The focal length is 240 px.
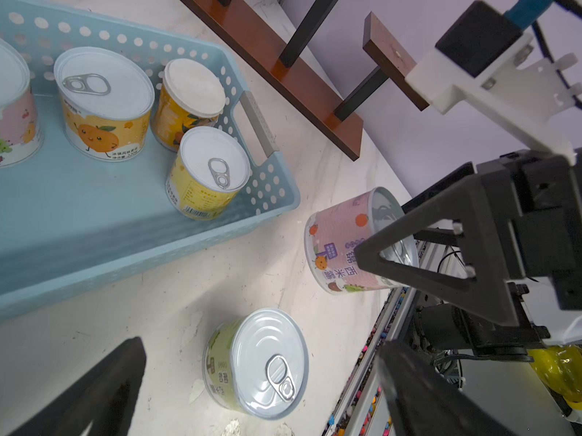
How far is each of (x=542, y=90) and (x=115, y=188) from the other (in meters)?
0.320

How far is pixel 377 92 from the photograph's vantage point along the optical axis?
25.13 inches

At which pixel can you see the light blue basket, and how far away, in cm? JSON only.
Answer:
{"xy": [73, 242], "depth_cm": 19.0}

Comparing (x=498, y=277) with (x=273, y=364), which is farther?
(x=273, y=364)

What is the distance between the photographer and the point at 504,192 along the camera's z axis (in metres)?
0.117

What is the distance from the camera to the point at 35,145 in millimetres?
190

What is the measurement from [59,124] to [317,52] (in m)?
0.641

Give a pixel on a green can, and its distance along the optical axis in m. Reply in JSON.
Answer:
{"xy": [258, 364], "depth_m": 0.192}

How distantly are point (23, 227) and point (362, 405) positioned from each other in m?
0.394

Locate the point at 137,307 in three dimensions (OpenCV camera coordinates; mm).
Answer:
(-136, 74, 203)

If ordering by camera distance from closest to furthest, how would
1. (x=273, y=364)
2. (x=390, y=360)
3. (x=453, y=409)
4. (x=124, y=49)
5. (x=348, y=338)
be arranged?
(x=453, y=409) → (x=390, y=360) → (x=273, y=364) → (x=124, y=49) → (x=348, y=338)

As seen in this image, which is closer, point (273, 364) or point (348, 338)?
point (273, 364)

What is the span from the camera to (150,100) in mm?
219

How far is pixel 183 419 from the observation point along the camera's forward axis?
196 millimetres

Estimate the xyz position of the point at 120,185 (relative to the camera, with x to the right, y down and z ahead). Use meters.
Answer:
(-0.173, -0.031, 0.231)

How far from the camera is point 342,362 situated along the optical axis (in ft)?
1.055

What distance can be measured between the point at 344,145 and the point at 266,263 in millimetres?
334

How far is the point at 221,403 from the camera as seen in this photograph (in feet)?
0.680

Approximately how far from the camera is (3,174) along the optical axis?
0.176m
